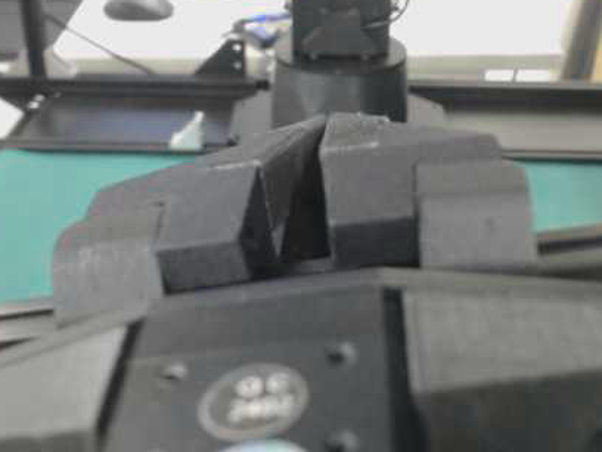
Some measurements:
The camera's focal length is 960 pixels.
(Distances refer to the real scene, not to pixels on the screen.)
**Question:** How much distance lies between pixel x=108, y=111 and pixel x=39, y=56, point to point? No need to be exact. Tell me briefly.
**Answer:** Roughly 0.11 m in a straight line.

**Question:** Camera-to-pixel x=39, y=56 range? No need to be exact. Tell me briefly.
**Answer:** It's roughly 0.94 m from the lens.

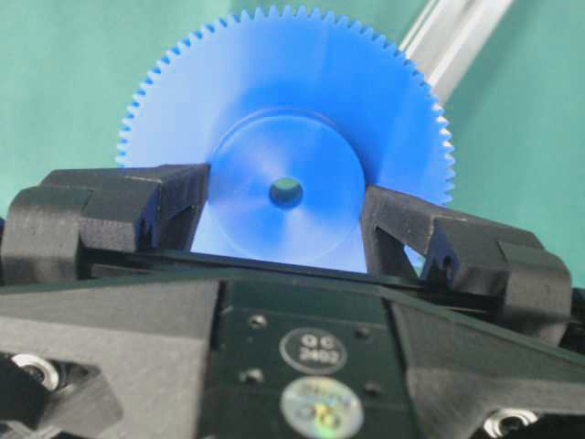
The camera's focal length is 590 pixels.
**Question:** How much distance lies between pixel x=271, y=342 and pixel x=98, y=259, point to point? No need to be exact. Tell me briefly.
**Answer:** Roughly 0.05 m in a straight line.

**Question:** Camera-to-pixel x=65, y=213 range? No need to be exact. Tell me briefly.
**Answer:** It's roughly 0.12 m from the lens.

